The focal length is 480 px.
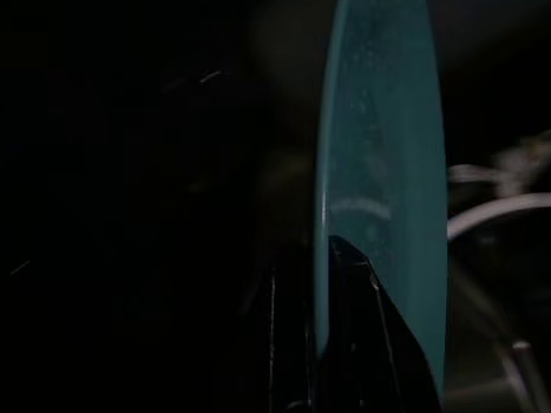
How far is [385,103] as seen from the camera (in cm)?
19.5

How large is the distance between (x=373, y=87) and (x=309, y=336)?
0.128m

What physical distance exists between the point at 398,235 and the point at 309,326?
0.484 feet

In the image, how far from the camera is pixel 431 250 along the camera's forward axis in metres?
0.227

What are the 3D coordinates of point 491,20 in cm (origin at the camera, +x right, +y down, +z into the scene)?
(12.4, -10.7, 27.1)

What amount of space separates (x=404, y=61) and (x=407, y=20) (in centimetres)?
1.7

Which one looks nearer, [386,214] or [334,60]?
[334,60]

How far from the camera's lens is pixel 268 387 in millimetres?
69

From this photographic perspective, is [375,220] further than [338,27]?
Yes

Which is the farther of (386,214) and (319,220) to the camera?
(386,214)

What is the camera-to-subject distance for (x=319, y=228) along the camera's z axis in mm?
85

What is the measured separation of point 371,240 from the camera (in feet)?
0.615

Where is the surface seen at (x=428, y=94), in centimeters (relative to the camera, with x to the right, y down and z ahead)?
(7.0, -5.1, 21.6)

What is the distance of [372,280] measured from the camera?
3.28 inches

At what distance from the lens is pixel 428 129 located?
0.221 meters

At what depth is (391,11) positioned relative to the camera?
177 millimetres

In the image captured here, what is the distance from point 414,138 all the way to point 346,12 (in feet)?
0.431

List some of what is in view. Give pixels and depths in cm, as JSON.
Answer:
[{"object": "plate", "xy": [380, 202], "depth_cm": 19.9}]
